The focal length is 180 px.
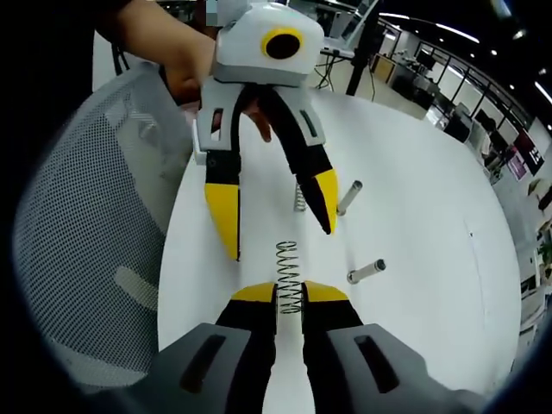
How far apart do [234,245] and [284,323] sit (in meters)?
0.107

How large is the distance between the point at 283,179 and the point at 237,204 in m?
0.149

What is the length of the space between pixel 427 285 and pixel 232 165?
11.47 inches

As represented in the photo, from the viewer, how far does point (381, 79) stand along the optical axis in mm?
3369

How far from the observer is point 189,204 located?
21.2 cm

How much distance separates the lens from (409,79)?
9.509ft

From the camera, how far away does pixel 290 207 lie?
0.753 feet

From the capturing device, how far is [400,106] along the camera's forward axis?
2.728 metres

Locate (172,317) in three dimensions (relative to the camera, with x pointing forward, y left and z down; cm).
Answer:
(13.6, 11.5, 11.8)

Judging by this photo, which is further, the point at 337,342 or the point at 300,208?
the point at 300,208

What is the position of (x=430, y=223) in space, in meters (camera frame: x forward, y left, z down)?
(0.248, -0.264, 0.035)

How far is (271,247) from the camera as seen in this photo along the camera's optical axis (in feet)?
0.646

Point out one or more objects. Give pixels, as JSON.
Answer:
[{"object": "steel spring", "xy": [288, 268]}]

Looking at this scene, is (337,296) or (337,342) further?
(337,296)

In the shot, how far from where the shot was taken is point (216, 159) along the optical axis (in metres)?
0.108

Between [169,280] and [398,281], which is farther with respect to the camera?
[398,281]

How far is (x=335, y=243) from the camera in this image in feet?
0.687

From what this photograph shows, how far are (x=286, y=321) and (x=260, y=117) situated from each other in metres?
0.208
